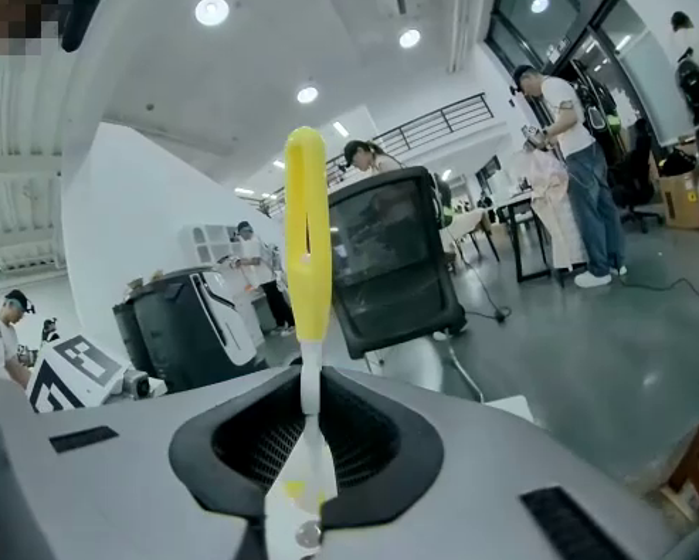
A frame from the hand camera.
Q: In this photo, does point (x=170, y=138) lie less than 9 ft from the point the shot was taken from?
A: no
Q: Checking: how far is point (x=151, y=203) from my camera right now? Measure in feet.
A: 6.1
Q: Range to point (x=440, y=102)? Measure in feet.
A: 14.9
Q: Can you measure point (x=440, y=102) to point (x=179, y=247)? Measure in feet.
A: 22.2
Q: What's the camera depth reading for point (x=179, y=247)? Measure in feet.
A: 7.0
